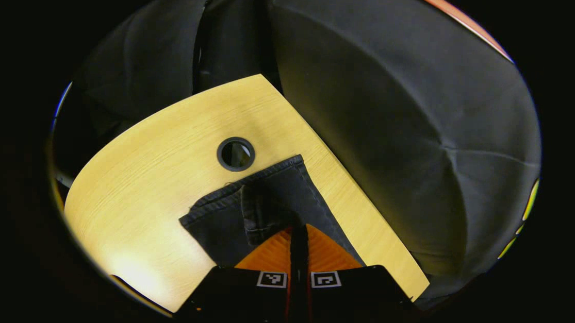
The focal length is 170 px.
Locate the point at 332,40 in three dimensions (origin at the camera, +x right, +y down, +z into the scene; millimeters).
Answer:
(57, -193, 166)

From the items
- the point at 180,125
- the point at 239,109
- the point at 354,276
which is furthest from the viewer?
the point at 239,109

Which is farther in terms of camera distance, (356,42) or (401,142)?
(401,142)

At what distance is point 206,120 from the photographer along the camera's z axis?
0.252 metres

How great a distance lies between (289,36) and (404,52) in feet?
0.621

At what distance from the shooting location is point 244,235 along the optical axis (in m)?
0.204

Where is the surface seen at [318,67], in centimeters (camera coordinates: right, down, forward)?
(4.6, -17.0, 21.9)

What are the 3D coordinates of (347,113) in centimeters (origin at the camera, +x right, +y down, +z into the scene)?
(9.5, -8.8, 24.3)

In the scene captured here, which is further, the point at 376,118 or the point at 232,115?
the point at 232,115

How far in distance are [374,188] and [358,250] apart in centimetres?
14.9

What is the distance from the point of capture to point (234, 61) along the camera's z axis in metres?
0.372

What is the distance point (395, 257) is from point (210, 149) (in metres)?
0.484

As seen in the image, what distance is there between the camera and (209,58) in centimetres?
37.8

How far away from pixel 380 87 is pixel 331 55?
0.089 meters

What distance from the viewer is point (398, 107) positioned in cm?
16.8

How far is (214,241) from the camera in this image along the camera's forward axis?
189 mm

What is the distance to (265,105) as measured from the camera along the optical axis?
0.304 m

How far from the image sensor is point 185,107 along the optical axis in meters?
0.245

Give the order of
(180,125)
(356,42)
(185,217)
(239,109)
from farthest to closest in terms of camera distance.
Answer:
(239,109) > (180,125) > (185,217) > (356,42)

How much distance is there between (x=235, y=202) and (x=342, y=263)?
173 mm

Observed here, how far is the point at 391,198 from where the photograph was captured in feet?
0.895

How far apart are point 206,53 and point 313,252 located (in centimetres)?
58.3

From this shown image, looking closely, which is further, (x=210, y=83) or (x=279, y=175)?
(x=210, y=83)
